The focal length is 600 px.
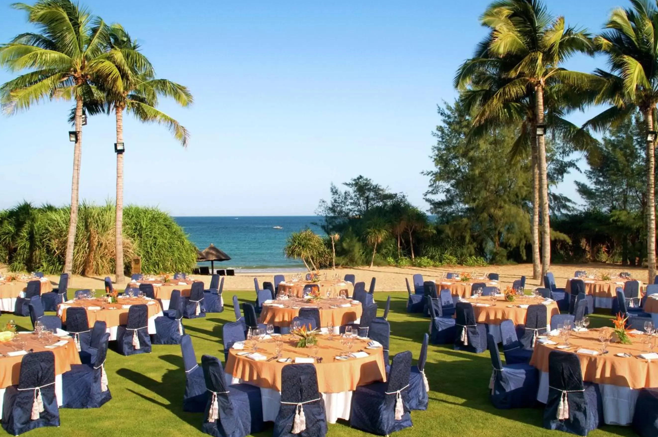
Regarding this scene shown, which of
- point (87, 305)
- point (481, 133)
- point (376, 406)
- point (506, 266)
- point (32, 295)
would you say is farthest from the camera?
point (506, 266)

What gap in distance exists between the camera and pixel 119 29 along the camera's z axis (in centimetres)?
2237

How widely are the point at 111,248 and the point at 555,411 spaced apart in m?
22.2

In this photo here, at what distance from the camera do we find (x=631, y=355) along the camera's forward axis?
7.45 m

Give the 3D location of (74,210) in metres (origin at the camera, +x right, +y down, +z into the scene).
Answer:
(-9.36, -0.29, 22.18)

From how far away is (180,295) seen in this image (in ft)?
47.6

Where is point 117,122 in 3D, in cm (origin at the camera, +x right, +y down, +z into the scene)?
(-786, -355, 2245)

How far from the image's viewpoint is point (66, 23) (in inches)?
797

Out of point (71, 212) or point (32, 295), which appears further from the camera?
point (71, 212)

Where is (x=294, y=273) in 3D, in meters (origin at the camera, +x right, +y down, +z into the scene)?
(-1.62, 2.62, 28.48)

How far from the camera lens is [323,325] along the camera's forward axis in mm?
11736

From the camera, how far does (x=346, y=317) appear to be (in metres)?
12.0

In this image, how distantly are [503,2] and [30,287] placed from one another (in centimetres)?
1761

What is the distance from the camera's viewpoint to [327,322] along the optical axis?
38.7ft

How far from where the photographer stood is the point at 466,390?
29.6 ft

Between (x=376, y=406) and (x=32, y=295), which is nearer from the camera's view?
(x=376, y=406)

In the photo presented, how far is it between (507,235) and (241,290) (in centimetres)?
1597

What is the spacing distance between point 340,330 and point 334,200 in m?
26.5

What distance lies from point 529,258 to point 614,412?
91.4ft

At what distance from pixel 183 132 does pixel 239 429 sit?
59.1ft

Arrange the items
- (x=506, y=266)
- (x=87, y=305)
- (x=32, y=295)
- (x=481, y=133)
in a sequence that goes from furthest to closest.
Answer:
1. (x=506, y=266)
2. (x=481, y=133)
3. (x=32, y=295)
4. (x=87, y=305)

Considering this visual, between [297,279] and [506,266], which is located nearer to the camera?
[297,279]

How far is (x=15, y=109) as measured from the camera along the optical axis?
19.5m
